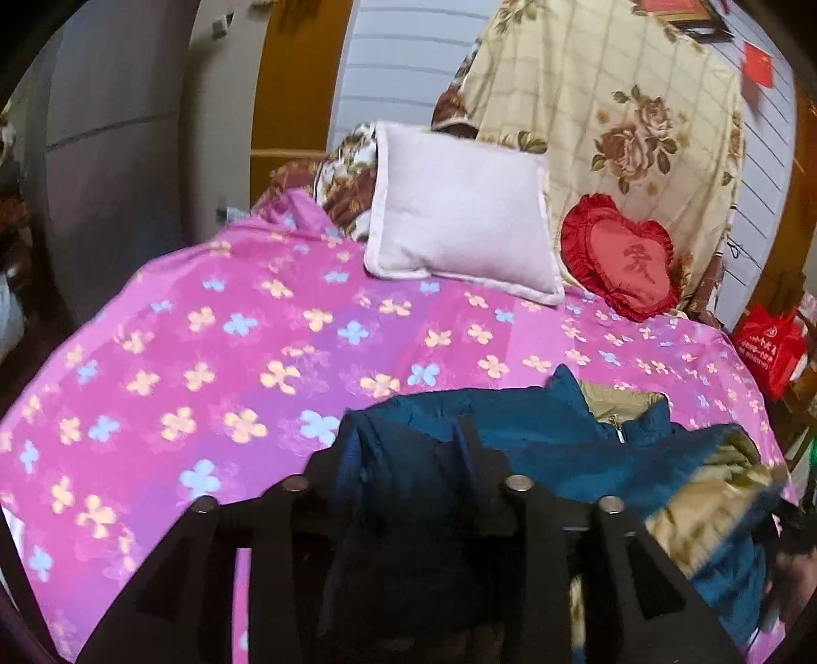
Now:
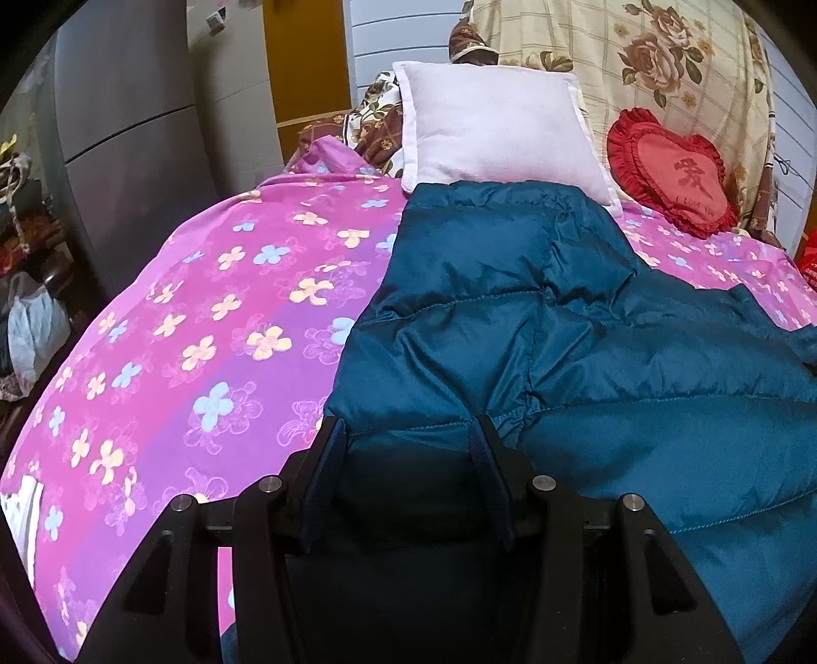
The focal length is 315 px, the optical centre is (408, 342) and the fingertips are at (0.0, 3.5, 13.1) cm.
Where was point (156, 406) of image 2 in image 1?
[141, 470]
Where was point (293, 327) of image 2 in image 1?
[266, 413]
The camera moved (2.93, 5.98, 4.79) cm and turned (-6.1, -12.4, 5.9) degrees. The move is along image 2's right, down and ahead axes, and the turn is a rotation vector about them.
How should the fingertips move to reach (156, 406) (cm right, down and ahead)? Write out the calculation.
Match in image 1: (141, 470)
Lens distortion: too large to triangulate
Depth by eye ≈ 19.2 cm
Right of the camera ≈ -20.6 cm
Down from the camera ≈ 5.2 cm
Offset = (right, down, depth) - fingertips = (-20.6, 5.2, 19.2) - (0.0, 3.5, 13.1) = (-20.6, 1.7, 6.1) cm
Between the fingers? no
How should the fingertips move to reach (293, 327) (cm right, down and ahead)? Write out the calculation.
Match in image 1: (266, 413)
Lens distortion: too large to triangulate
Depth by eye ≈ 25.0 cm
Right of the camera ≈ -9.6 cm
Down from the camera ≈ -1.3 cm
Offset = (right, down, depth) - fingertips = (-9.6, -1.3, 25.0) - (0.0, 3.5, 13.1) = (-9.6, -4.8, 11.9) cm
Between the fingers? no
